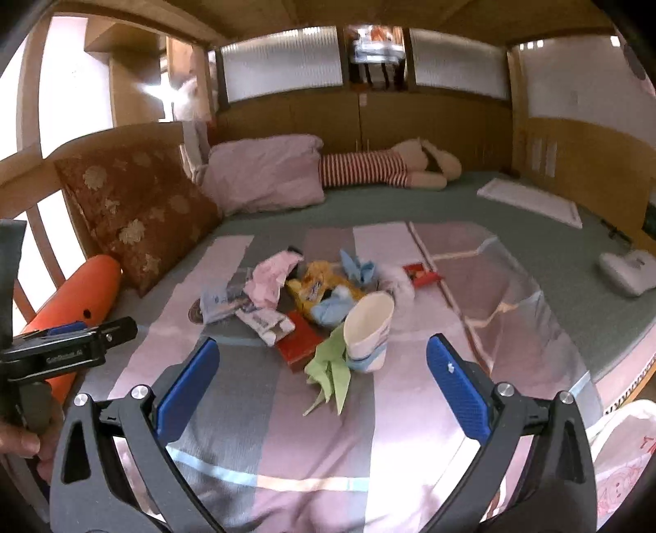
the spot at pixel <223, 184> or the spot at pixel <270, 131> in front	the spot at pixel <223, 184>
the spot at pixel <270, 131> ↔ the spot at pixel <223, 184> distance	23 inches
the spot at pixel <222, 297> compared to the spot at pixel <260, 459>, nearer	the spot at pixel <260, 459>
farther item, the spot at pixel <354, 144> vs the spot at pixel <298, 155>	the spot at pixel <354, 144>
d(the spot at pixel <298, 155>, the spot at pixel <222, 297>)	29 inches
the spot at pixel <191, 82> distance from viewpoint	40 inches
